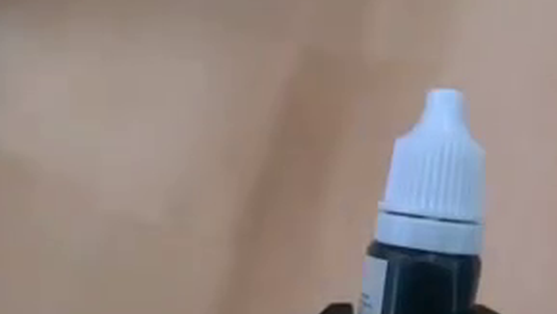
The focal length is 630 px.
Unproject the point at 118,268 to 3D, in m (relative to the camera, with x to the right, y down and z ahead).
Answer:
(-0.048, 0.034, 0.194)

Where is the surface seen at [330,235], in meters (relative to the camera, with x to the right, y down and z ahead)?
(0.016, 0.024, 0.185)

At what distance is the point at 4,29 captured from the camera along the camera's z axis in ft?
0.783

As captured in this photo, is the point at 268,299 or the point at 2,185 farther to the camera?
the point at 2,185

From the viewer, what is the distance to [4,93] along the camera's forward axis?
22.8 centimetres

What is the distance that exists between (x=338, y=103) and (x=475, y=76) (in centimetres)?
4.5

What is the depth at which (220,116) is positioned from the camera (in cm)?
20.8

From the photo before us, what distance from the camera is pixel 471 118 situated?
0.192m

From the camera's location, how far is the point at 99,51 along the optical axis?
0.228 meters

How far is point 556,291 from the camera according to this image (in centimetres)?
16.6

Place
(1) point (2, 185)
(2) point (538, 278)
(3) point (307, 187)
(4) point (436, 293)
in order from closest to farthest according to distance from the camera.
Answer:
(4) point (436, 293)
(2) point (538, 278)
(3) point (307, 187)
(1) point (2, 185)

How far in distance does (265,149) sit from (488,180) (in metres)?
0.070

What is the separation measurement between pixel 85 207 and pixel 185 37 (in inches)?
2.61

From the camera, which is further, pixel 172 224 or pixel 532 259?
pixel 172 224

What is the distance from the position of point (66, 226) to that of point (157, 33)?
72mm

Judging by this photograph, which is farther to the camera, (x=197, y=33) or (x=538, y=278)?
(x=197, y=33)

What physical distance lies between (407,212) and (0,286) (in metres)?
0.152

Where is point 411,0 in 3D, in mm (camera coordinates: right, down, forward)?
(45, -52, 213)

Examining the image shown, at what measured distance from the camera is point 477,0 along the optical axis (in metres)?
0.208

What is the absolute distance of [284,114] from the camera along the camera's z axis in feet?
0.671

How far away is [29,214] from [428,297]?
154 millimetres

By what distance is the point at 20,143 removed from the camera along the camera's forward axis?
0.716 ft

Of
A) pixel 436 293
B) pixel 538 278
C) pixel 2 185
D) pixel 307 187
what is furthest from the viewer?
pixel 2 185
